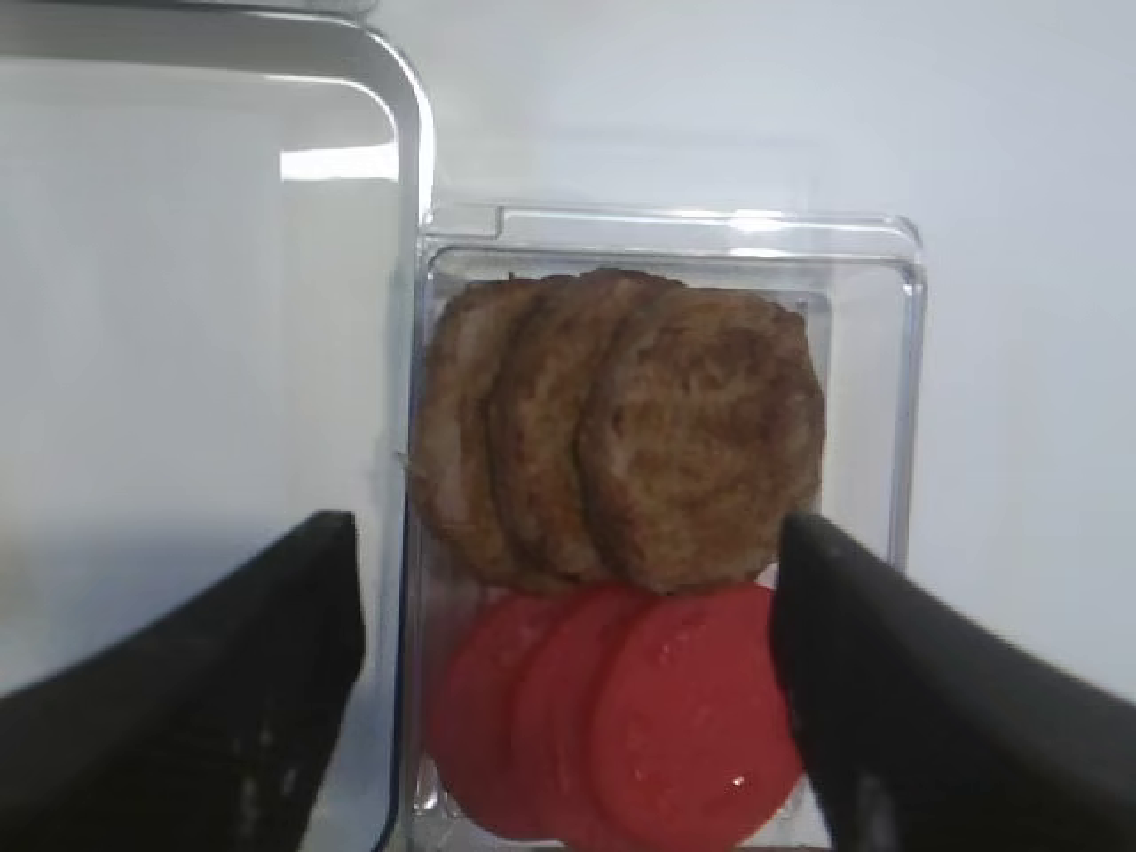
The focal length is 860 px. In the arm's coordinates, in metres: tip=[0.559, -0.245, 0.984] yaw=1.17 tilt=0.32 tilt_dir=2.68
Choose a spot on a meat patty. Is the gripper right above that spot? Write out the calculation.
Meat patty: pixel (700, 444)
Where the gripper would land: (559, 476)
Gap right in the picture ≈ 0.038 m
Gap up in the picture ≈ 0.007 m
Picture right, in the arm's axes = (cos(yaw), sin(yaw)) = (cos(1.17), sin(1.17)) = (0.390, 0.921)
Picture up, in the arm's axes = (-sin(yaw), cos(yaw)) = (-0.921, 0.390)
Move = gap right × picture right + gap up × picture up = 0.038 × (0.390, 0.921) + 0.007 × (-0.921, 0.390) = (0.008, 0.038) m
Target = tip + move = (0.559, -0.245) + (0.008, 0.038) = (0.567, -0.207) m
Length of the move = √(0.008² + 0.038²) = 0.039 m
Lined up (within 0.02 m)? 0.039 ≥ 0.02, so no
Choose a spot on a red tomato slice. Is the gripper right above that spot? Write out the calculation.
Red tomato slice: pixel (696, 762)
Where the gripper would land: (559, 476)
Gap right in the picture ≈ 0.042 m
Gap up in the picture ≈ -0.092 m
Picture right, in the arm's axes = (cos(yaw), sin(yaw)) = (cos(1.17), sin(1.17)) = (0.390, 0.921)
Picture up, in the arm's axes = (-sin(yaw), cos(yaw)) = (-0.921, 0.390)
Move = gap right × picture right + gap up × picture up = 0.042 × (0.390, 0.921) + (-0.092) × (-0.921, 0.390) = (0.101, 0.003) m
Target = tip + move = (0.559, -0.245) + (0.101, 0.003) = (0.660, -0.242) m
Length of the move = √(0.101² + 0.003²) = 0.101 m
Lined up (within 0.02 m)? 0.101 ≥ 0.02, so no
